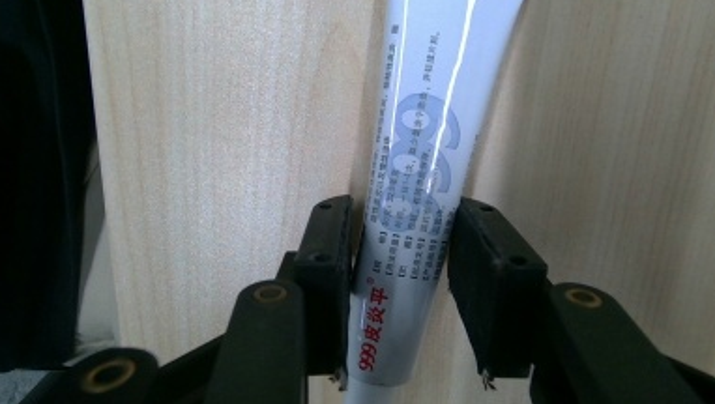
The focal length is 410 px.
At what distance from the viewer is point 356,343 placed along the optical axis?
0.309 feet

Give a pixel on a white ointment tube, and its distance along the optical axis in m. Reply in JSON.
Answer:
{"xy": [423, 161], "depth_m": 0.083}

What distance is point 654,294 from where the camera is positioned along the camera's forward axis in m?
0.113

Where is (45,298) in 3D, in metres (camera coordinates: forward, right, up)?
(0.215, -0.164, -0.051)

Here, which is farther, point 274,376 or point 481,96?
point 481,96

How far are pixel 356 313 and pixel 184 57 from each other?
0.081 m

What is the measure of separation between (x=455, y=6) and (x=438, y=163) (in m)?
0.030

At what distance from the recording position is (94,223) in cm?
21.2

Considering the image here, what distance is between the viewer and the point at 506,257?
0.070m

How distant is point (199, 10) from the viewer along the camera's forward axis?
106 millimetres

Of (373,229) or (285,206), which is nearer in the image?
(373,229)

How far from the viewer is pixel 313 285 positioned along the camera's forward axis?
0.072 meters

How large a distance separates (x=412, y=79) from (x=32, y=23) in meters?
0.176

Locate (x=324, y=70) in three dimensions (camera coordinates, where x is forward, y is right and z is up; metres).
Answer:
(0.107, -0.009, 0.035)

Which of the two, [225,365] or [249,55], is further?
[249,55]

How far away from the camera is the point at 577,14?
98 millimetres

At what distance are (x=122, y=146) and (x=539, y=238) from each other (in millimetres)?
121

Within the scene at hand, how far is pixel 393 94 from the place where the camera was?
82mm
